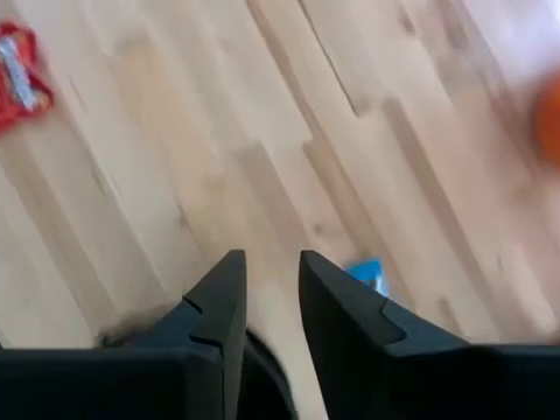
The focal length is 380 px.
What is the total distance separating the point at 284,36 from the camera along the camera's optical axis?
336 millimetres

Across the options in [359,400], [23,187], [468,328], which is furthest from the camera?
[468,328]

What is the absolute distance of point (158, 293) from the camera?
1.042 ft

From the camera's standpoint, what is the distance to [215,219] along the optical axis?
1.069 feet

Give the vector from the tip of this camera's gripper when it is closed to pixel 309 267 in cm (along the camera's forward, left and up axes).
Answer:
(-1.3, -0.7, 0.3)

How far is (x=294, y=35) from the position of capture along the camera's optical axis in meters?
0.338

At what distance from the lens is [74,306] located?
1.003 feet

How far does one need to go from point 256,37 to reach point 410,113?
0.154 metres

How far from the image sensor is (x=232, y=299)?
75 millimetres

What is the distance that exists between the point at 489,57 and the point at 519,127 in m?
0.071

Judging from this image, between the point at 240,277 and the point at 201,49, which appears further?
the point at 201,49

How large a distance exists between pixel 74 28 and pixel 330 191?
26.1 centimetres

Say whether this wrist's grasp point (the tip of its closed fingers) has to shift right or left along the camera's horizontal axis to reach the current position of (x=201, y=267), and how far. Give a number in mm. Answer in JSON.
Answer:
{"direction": "left", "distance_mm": 69}

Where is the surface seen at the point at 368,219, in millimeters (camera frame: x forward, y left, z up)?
(349, -78, -9)

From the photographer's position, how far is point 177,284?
32.0cm

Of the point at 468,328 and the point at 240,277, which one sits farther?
the point at 468,328

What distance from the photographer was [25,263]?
29.9cm

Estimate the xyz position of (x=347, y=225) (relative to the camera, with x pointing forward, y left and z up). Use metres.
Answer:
(0.346, -0.059, -0.014)

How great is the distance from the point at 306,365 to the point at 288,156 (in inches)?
7.27

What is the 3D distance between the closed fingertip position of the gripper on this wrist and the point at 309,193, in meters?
0.234

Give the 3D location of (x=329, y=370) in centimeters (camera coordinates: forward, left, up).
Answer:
(8.6, -1.1, -3.6)

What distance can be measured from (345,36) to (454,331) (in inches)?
11.25

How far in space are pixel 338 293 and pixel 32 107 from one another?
31.4 cm

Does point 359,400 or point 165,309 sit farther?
point 165,309

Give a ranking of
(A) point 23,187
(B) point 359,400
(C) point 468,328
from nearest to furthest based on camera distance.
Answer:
(B) point 359,400, (A) point 23,187, (C) point 468,328

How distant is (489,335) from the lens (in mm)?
368

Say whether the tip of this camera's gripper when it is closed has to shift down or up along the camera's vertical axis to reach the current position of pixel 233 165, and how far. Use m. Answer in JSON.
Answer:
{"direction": "up", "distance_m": 0.057}
